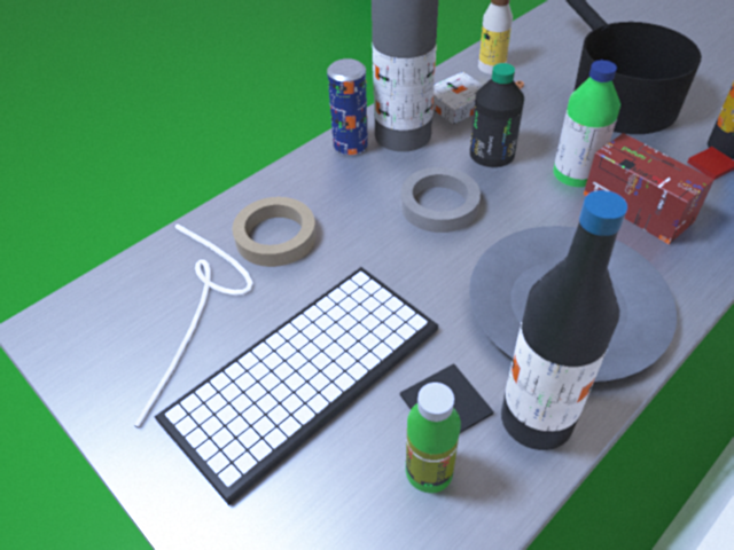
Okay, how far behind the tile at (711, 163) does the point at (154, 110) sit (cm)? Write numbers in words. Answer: One hundred fifty-three centimetres.
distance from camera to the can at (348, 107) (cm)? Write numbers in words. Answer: Ninety-three centimetres.
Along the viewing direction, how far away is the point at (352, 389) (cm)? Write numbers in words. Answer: Seventy-two centimetres.
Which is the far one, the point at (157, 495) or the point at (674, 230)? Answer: The point at (674, 230).
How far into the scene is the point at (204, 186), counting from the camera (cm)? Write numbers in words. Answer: Two hundred nineteen centimetres.
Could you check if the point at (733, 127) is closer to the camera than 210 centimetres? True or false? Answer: True.
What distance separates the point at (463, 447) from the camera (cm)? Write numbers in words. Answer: Sixty-eight centimetres.
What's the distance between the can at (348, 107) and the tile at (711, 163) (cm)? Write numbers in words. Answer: Fifty-two centimetres.
